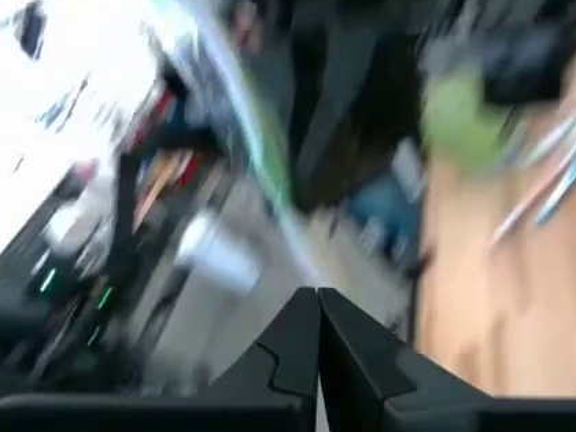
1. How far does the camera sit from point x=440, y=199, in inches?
26.6
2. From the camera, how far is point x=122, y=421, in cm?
3.4
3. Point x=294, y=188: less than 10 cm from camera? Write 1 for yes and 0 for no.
0
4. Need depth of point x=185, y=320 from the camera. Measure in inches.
139.9
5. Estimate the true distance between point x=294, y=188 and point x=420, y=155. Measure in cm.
65.8
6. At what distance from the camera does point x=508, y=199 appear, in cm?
56.2
